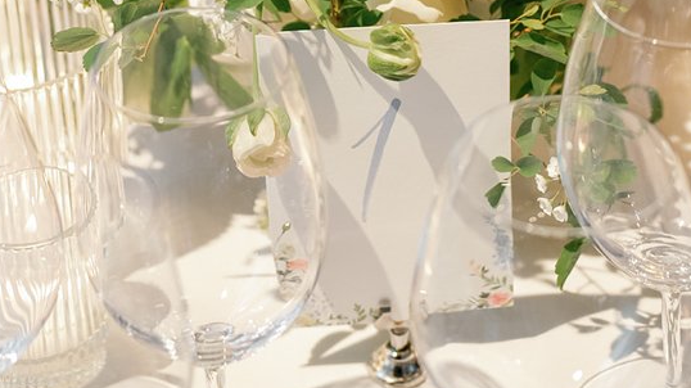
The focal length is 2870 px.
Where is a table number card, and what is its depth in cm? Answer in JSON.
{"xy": [397, 159], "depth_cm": 120.1}
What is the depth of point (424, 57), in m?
1.18
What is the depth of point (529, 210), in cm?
112.4
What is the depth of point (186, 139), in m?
1.06
